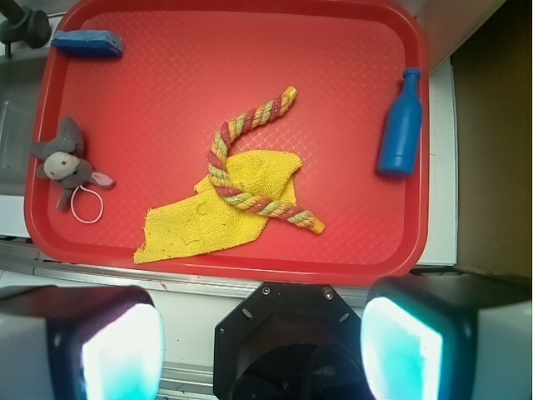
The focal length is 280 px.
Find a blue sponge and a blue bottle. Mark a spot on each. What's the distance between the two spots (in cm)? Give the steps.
Blue sponge: pixel (88, 42), depth ≈ 27.9 cm
Blue bottle: pixel (400, 126), depth ≈ 25.4 cm
Offset in the image plane ≈ 33.2 cm
Depth offset = 27.9 - 25.4 = 2.5 cm
Distance = sqrt(offset in the image plane^2 + depth offset^2) = sqrt(33.2^2 + 2.5^2) = 33.3 cm
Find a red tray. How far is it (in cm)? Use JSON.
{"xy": [333, 150], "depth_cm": 28.0}
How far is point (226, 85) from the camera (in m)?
0.289
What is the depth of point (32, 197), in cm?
27.8
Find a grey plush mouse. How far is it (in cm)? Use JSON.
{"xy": [67, 163], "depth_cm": 25.3}
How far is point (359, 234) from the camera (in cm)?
27.5
